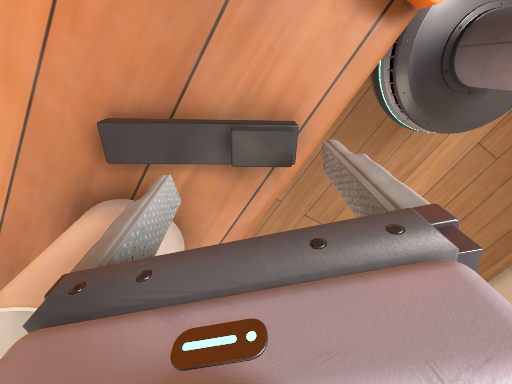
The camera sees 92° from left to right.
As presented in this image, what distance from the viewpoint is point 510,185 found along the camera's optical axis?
109.1 cm

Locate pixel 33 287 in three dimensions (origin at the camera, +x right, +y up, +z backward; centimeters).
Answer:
(-13.1, -5.6, -14.7)

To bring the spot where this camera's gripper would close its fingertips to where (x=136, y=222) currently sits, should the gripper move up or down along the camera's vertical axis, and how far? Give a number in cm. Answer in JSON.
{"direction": "down", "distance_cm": 3.0}

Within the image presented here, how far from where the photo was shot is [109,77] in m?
0.196

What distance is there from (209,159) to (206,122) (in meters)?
0.030

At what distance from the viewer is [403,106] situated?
0.665 m

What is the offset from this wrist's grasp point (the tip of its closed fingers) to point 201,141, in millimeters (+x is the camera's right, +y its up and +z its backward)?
(-39, 27, -18)

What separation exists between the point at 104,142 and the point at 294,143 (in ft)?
0.505

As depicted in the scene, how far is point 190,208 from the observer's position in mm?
252

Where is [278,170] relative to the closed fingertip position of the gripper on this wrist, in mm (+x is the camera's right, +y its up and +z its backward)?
(27, 6, -52)

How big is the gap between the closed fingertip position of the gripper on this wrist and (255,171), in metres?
0.052

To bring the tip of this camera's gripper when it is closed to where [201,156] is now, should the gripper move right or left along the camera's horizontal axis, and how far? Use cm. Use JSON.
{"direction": "left", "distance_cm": 4.0}

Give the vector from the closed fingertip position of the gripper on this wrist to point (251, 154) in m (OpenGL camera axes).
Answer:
(0.002, 0.016, -0.013)

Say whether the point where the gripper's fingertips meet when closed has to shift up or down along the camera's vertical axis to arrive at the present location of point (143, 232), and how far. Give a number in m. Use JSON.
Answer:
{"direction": "down", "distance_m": 0.035}

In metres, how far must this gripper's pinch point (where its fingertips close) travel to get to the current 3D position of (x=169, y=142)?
0.072

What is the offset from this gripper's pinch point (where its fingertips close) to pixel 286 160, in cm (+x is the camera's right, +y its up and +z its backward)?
(3.1, 1.1, -1.6)

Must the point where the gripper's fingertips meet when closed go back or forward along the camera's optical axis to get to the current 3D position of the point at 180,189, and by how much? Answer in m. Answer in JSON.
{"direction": "forward", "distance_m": 0.057}

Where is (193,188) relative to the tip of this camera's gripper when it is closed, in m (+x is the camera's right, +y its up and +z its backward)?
(-0.055, -0.011, -0.057)

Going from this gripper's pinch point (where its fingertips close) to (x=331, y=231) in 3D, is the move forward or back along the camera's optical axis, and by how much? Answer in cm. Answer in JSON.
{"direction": "back", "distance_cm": 11.4}
